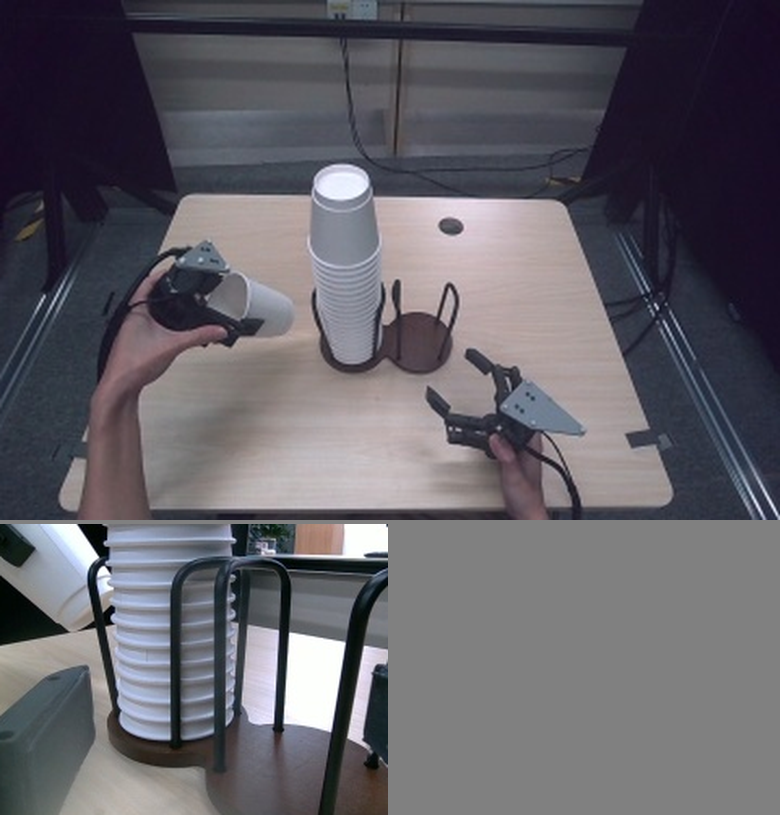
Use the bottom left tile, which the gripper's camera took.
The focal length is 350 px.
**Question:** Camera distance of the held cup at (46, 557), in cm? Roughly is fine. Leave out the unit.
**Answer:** 28

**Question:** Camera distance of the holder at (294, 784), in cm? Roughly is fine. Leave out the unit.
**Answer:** 19

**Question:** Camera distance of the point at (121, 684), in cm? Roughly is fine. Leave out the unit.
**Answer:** 24

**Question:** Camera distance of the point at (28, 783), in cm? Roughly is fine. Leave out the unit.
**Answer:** 6

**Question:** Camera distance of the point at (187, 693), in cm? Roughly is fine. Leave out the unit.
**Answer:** 22

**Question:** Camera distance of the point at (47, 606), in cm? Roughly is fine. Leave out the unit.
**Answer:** 29

